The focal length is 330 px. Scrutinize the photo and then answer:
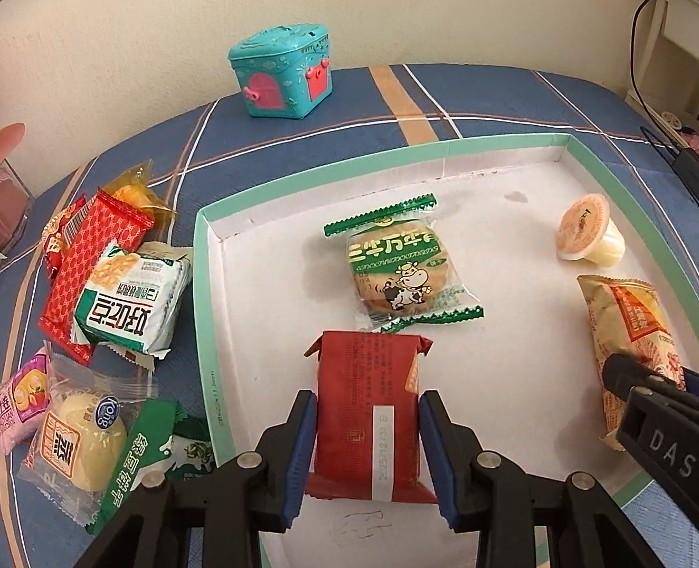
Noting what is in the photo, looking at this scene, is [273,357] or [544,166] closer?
[273,357]

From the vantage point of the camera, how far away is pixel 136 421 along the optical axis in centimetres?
11.3

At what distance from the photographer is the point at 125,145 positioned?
12.86 inches

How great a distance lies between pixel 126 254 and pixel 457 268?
0.197 metres

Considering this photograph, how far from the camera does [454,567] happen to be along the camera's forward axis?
9.8cm

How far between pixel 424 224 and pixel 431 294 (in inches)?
1.58

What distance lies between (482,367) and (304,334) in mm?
92

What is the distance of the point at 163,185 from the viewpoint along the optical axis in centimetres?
24.9

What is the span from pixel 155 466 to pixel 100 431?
0.051m

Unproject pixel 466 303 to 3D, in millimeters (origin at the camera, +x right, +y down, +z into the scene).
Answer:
(56, 9, 148)

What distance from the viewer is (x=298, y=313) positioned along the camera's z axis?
0.172 metres

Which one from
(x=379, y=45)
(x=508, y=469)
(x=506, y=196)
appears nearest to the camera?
(x=508, y=469)

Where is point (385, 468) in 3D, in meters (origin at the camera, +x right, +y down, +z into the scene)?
(0.012, 0.066, 0.102)

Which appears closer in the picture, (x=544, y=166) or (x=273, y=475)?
(x=273, y=475)

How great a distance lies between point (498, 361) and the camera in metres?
0.147

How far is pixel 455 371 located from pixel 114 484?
174 mm

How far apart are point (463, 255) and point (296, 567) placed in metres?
0.189

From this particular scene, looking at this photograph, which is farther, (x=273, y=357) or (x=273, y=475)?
(x=273, y=357)

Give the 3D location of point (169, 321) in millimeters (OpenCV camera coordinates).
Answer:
(-94, 17, 150)

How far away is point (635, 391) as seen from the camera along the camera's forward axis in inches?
2.50

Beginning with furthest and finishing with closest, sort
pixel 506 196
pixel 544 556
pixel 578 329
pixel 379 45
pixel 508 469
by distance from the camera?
pixel 379 45 → pixel 506 196 → pixel 578 329 → pixel 544 556 → pixel 508 469

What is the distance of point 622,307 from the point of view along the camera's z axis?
0.119m

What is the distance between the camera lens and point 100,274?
0.489 ft
